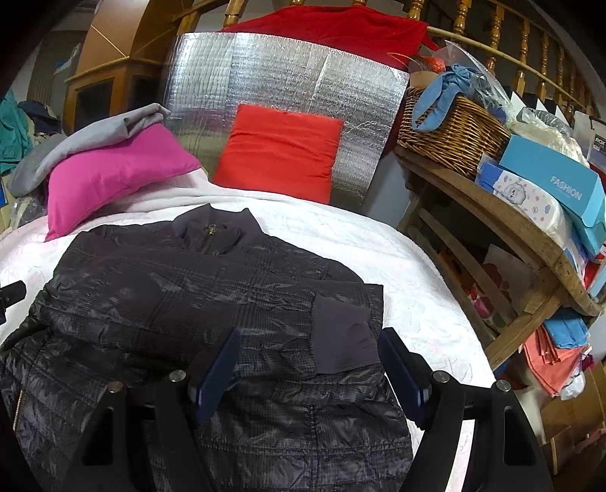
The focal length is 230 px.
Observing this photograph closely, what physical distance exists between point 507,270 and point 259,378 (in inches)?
29.16

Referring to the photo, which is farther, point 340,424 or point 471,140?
point 471,140

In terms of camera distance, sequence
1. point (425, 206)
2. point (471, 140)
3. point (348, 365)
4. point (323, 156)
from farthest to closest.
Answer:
point (425, 206), point (323, 156), point (471, 140), point (348, 365)

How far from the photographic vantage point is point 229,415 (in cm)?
15.8

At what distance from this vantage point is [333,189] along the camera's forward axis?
925 mm

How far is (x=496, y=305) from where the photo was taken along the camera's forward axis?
48.2 centimetres

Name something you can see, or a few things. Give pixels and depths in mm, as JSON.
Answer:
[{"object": "wooden shelf", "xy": [492, 219], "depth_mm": 371}, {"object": "wicker basket", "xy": [450, 128], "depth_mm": 443}, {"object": "red cushion", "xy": [280, 148], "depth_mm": 702}, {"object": "silver foil panel", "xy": [273, 72], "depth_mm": 648}]

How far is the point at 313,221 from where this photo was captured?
1.793ft

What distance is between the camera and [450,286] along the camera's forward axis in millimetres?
722

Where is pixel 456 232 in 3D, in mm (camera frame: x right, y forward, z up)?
(574, 758, 128)

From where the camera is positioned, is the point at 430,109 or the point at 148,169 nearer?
the point at 148,169

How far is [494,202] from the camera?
35.0 cm

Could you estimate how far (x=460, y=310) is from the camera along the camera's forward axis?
16.89 inches

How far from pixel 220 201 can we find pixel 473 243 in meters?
0.819

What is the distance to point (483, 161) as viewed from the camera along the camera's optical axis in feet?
1.384

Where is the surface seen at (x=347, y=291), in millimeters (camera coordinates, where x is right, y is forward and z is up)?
(55, 316, -35)

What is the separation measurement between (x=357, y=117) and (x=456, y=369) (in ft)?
2.833

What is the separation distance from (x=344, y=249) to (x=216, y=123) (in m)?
0.761
